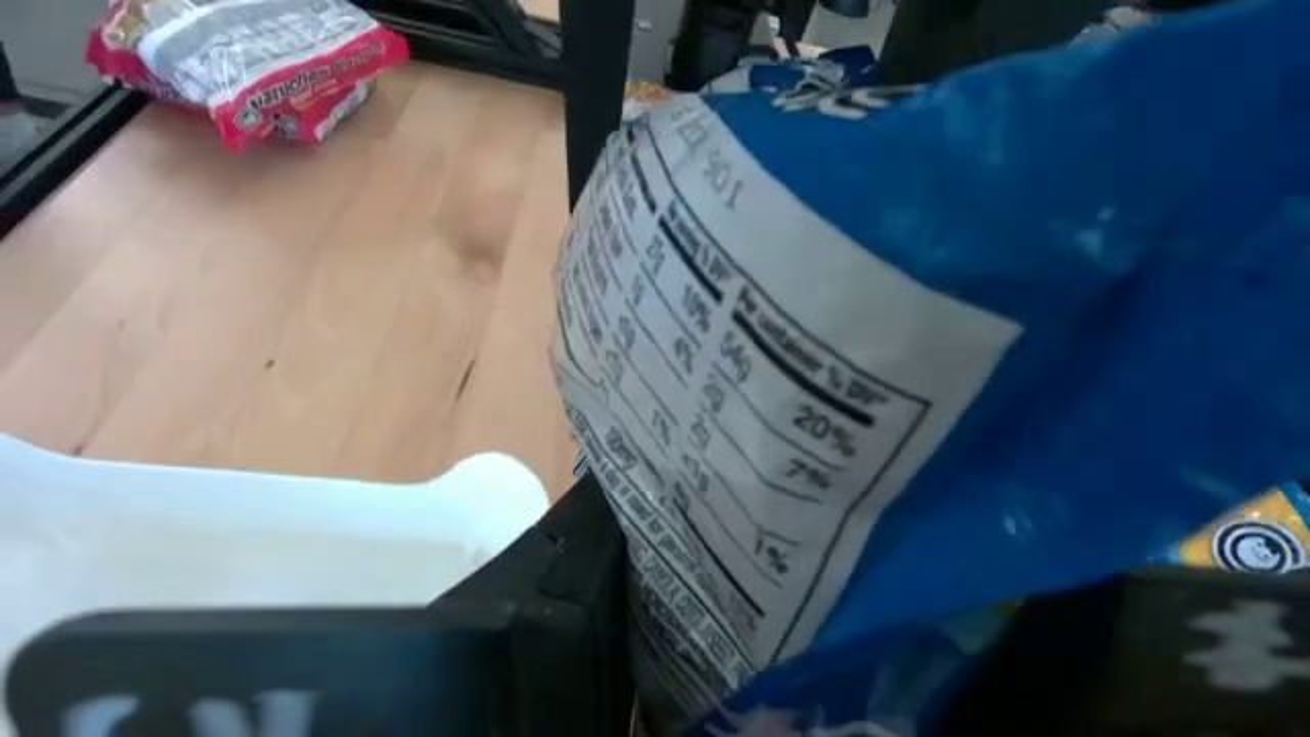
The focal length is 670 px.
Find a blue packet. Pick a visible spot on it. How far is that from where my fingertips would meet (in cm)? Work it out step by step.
Where the fingertips would meet: pixel (717, 483), depth ~ 10.9 cm
Blue packet: pixel (899, 369), depth ~ 5.2 cm
Ahead = object depth - fingertip depth = 5.2 - 10.9 = -5.7 cm
Right of the fingertips ~ 0.9 cm
Down from the fingertips ~ -1.9 cm
Distance = sqrt(ahead**2 + right**2 + down**2) = sqrt((-5.7)**2 + 0.9**2 + (-1.9)**2) = 6.1 cm
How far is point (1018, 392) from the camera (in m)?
0.051
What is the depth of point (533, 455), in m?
0.305
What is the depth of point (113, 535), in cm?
23.5
